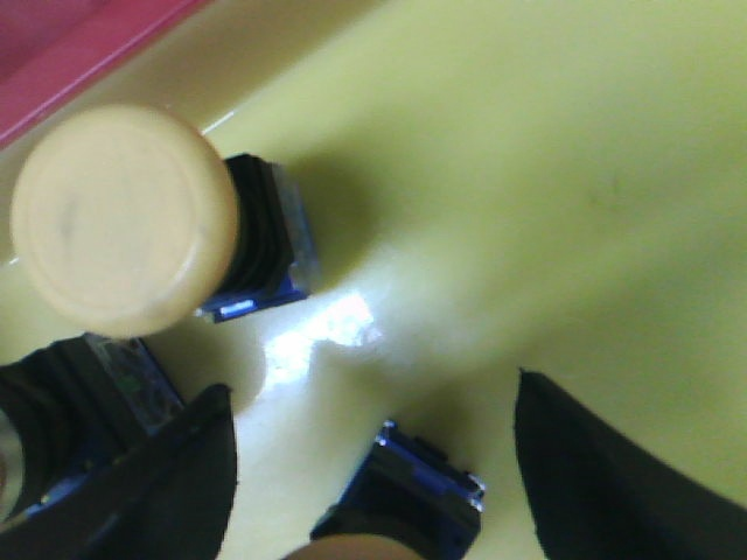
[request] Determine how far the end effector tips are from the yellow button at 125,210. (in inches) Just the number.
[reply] 2.5
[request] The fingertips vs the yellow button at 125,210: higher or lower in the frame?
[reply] lower
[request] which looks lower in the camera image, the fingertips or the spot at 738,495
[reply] the spot at 738,495
